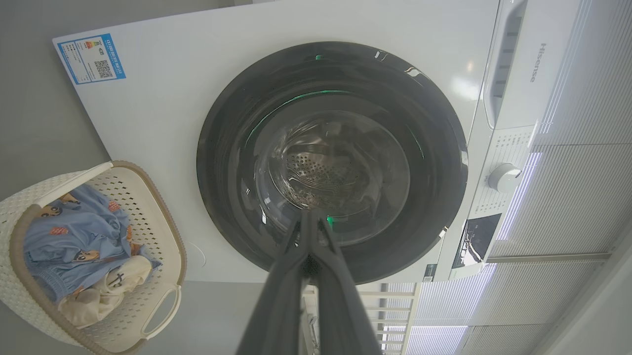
* **point [149, 108] to the washing machine at [163, 128] straight line (centimeters):** 3.8
* **distance between point [469, 171] and point [556, 200] (centimeters):** 171.7
* **distance camera to the washing machine at [163, 128] (centimeters):** 43.1
* **point [149, 108] depth (from camera) (centimeters):** 41.3
